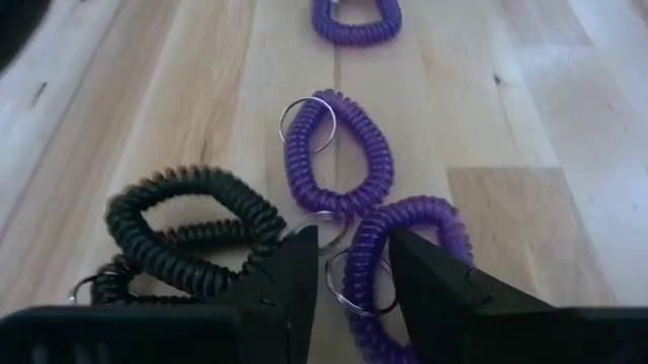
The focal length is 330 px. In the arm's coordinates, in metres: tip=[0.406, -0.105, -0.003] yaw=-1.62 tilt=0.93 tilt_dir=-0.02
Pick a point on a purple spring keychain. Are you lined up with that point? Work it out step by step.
Purple spring keychain: at (366, 250)
Where the gripper would land, going straight down: (356, 242)
Gap right in the image ≈ 0.003 m
Gap up in the image ≈ -0.004 m
Image right, in the arm's axes = (cos(yaw), sin(yaw)) = (cos(-1.62), sin(-1.62)) = (-0.049, -0.999)
Image up, in the arm's axes = (-sin(yaw), cos(yaw)) = (0.999, -0.049)
Move = gap right × image right + gap up × image up = 0.003 × (-0.049, -0.999) + (-0.004) × (0.999, -0.049) = (-0.004, -0.003) m
Goal = tip + move = (0.406, -0.105) + (-0.004, -0.003) = (0.402, -0.108) m
Length of the move = √((-0.004)² + (-0.003)²) = 0.005 m
Lined up (within 0.02 m)? 0.005 < 0.02, so yes
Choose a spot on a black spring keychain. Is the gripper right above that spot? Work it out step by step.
Black spring keychain: at (187, 233)
Where the gripper would land, going straight down: (356, 242)
Gap right in the image ≈ -0.055 m
Gap up in the image ≈ 0.001 m
Image right, in the arm's axes = (cos(yaw), sin(yaw)) = (cos(-1.62), sin(-1.62)) = (-0.049, -0.999)
Image up, in the arm's axes = (-sin(yaw), cos(yaw)) = (0.999, -0.049)
Move = gap right × image right + gap up × image up = -0.055 × (-0.049, -0.999) + 0.001 × (0.999, -0.049) = (0.004, 0.055) m
Goal = tip + move = (0.406, -0.105) + (0.004, 0.055) = (0.410, -0.050) m
Length of the move = √(0.004² + 0.055²) = 0.055 m
Lined up (within 0.02 m)? 0.055 ≥ 0.02, so no
